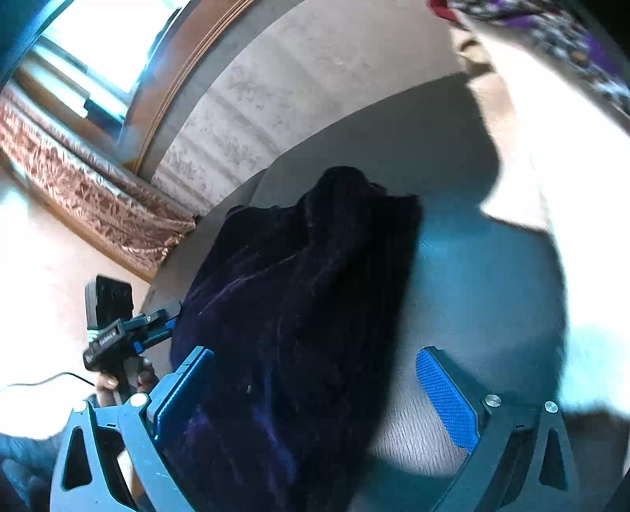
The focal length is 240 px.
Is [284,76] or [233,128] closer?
[284,76]

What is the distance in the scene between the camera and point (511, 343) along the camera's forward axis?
0.274 feet

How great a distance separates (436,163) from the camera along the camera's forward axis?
0.176 metres

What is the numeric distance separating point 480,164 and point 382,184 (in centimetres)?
9.6

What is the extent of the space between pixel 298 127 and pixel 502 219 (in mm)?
462

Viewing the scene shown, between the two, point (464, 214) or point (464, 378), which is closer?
point (464, 378)

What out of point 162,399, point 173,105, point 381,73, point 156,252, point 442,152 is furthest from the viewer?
point 156,252

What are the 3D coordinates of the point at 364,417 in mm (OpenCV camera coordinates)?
(29, 82, 116)

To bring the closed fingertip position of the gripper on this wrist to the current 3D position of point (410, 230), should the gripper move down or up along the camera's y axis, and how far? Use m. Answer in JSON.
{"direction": "up", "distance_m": 0.066}

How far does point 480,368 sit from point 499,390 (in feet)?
0.052

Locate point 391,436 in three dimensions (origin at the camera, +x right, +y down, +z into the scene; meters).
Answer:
(0.041, 0.087, 0.100)

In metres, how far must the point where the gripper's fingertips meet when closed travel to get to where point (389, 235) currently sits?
0.091

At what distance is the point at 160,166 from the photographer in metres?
0.605

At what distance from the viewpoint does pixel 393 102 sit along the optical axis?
0.975 feet

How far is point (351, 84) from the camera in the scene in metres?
0.333

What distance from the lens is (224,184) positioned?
64.7 cm

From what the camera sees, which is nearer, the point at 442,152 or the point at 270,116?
the point at 442,152

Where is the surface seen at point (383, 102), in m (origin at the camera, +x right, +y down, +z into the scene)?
(0.120, -0.289, 0.325)

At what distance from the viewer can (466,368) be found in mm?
95

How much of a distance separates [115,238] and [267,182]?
0.821 metres

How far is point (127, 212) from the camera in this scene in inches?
26.02

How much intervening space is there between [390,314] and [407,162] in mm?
151

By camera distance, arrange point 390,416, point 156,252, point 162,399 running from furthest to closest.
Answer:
point 156,252, point 390,416, point 162,399

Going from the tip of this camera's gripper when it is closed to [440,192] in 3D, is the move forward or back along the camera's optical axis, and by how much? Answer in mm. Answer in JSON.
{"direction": "forward", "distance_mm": 30}

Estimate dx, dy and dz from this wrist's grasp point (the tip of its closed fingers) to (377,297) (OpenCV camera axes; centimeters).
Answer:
(3.9, -2.0, 1.6)

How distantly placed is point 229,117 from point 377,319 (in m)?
0.548

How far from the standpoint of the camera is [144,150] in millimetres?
540
